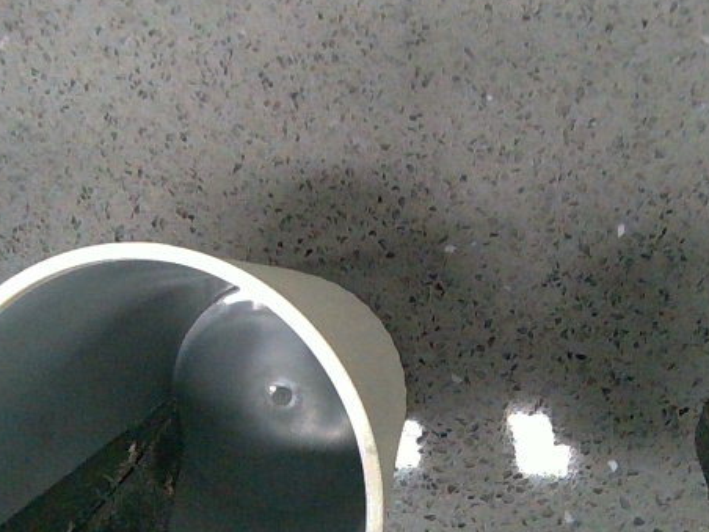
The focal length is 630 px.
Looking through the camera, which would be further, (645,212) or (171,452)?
(645,212)

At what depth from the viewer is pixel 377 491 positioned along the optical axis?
0.10m

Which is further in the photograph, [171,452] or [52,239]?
[52,239]

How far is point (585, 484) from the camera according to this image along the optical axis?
0.593 feet

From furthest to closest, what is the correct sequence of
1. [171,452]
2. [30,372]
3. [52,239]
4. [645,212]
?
[52,239]
[645,212]
[30,372]
[171,452]

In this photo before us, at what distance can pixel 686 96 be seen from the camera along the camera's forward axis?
0.585 ft

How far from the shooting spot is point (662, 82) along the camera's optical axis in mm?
179

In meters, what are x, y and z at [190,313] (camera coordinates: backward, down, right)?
(-0.188, 0.014, -0.049)

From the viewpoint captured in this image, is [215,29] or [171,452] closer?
[171,452]

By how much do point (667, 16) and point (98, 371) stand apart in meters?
0.18

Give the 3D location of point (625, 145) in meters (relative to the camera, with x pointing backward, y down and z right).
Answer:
(-0.181, -0.035, 0.079)

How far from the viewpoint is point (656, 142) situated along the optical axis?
179 mm

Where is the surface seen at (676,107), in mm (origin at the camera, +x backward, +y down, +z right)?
(-179, -46, 94)

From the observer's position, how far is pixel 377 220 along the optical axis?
0.626 feet

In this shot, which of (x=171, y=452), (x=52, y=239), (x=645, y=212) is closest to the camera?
(x=171, y=452)

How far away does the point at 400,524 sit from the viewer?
18.9 cm

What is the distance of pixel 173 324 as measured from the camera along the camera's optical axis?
0.18 meters

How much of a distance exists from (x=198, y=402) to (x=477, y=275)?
95 mm

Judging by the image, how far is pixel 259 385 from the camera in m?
0.20

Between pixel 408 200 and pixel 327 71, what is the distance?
0.155ft

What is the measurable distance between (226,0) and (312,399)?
128 mm

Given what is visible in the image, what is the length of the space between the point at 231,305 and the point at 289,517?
6.7 centimetres

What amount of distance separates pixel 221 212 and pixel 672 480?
6.20 inches
